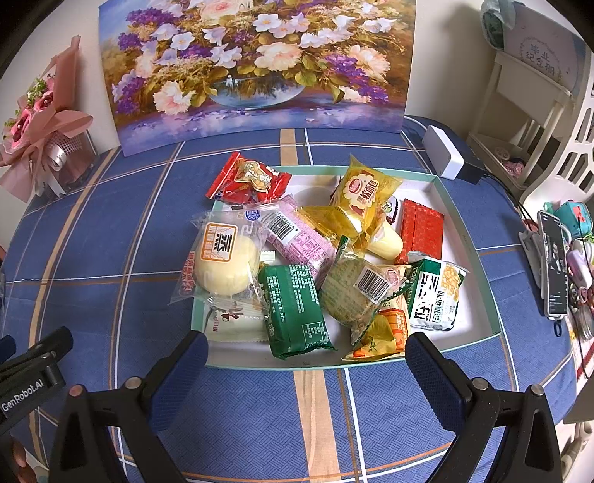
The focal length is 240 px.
How far do you reckon the spot at x=460, y=179 is from the spot at x=216, y=221?
A) 249 mm
B) 400 mm
Answer: B) 400 mm
How far off is the spot at x=488, y=302 from whoever took this picture?
A) 503 mm
B) 828 mm
C) 306 mm
D) 186 mm
Answer: D) 186 mm
How far is the spot at x=417, y=196 from where the picture was taken?
A) 75 mm
B) 305 mm
C) 151 mm
Answer: B) 305 mm
Tell which is farther away: the spot at x=104, y=219 or the spot at x=460, y=179.
A) the spot at x=460, y=179
B) the spot at x=104, y=219
Answer: A) the spot at x=460, y=179
How far does the camera sit from the spot at x=492, y=195?
A) 188 mm
B) 327 mm
Answer: B) 327 mm
